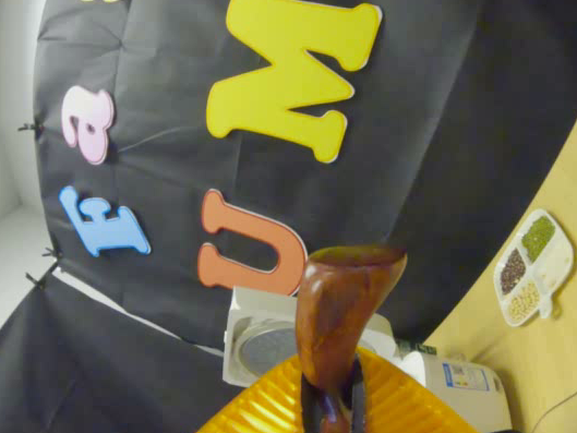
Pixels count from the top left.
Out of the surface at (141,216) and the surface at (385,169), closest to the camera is the surface at (385,169).
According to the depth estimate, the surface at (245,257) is eighty-four centimetres from the camera.
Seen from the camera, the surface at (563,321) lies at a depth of thirty-one centimetres.
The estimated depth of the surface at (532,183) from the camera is fifty-five centimetres.
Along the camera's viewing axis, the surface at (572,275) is thirty-two centimetres out.
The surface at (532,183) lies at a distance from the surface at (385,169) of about thirty centimetres.
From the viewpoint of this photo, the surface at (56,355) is ninety centimetres away.
